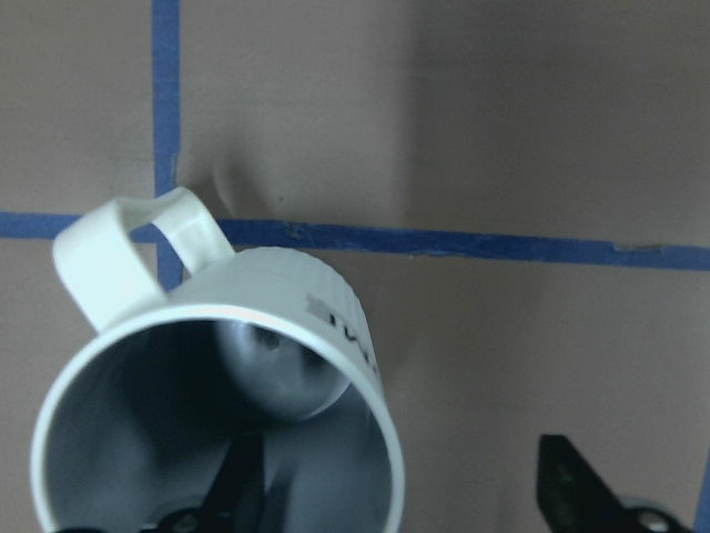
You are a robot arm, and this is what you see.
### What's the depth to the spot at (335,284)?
179 millimeters

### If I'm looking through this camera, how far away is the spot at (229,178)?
196 millimeters

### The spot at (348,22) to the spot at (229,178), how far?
72 millimeters

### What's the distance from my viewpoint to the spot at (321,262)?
198 millimeters

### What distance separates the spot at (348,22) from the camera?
187 millimeters

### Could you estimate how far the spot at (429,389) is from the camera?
216 millimeters

